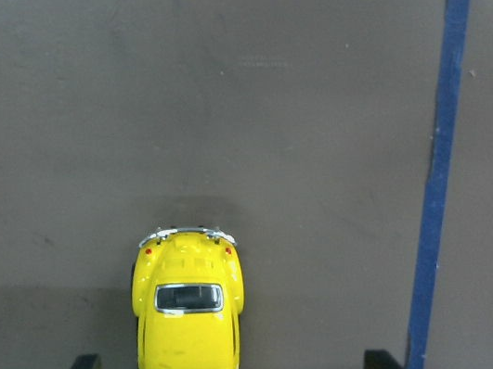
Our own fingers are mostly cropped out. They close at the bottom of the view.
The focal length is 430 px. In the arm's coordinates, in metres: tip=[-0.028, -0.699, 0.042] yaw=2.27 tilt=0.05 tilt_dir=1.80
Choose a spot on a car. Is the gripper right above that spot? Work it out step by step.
Car: pixel (187, 276)
Going straight down, the gripper lands at: (228, 357)
Gap right in the picture ≈ -0.015 m
Gap up in the picture ≈ 0.030 m
Picture right, in the arm's axes = (cos(yaw), sin(yaw)) = (cos(2.27), sin(2.27)) = (-0.644, 0.765)
Picture up, in the arm's axes = (-sin(yaw), cos(yaw)) = (-0.765, -0.644)
Move = gap right * picture right + gap up * picture up = -0.015 * (-0.644, 0.765) + 0.030 * (-0.765, -0.644) = (-0.013, -0.031) m
Target = tip + move = (-0.028, -0.699) + (-0.013, -0.031) = (-0.041, -0.730) m
Length of the move = sqrt((-0.013)^2 + (-0.031)^2) = 0.034 m
Lined up (within 0.02 m)? 0.034 >= 0.02, so no
